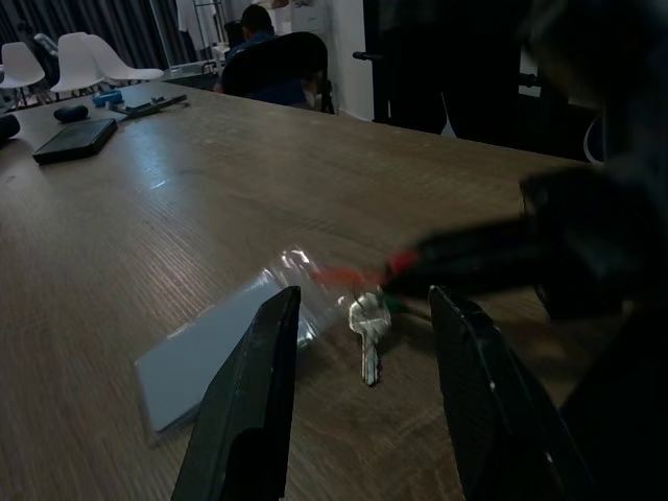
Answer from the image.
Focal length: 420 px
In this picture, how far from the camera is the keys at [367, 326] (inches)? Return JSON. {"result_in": 8.8}
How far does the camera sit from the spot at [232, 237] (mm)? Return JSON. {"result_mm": 335}
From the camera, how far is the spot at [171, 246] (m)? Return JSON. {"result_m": 0.332}
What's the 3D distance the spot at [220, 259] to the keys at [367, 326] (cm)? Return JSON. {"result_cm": 13.4}
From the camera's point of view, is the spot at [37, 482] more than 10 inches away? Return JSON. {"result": false}
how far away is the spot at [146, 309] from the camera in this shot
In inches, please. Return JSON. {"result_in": 10.4}
